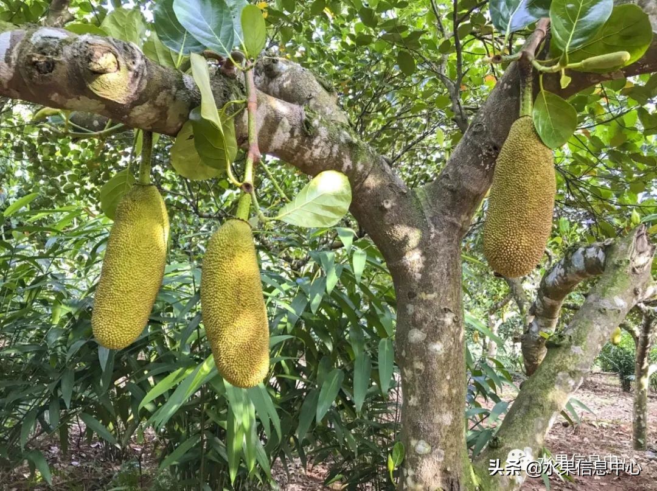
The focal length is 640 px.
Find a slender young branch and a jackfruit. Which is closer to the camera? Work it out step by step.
Slender young branch: pixel (146, 157), depth ≈ 132.5 cm
Jackfruit: pixel (235, 305), depth ≈ 114.0 cm
Comparison: 114.0 < 132.5
Answer: jackfruit
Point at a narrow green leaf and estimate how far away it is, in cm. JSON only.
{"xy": [319, 202], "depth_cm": 116.9}
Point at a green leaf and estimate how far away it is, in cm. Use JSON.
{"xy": [618, 35], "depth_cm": 123.9}
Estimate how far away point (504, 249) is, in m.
1.237
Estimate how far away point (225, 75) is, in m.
1.306
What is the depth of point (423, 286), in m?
1.536
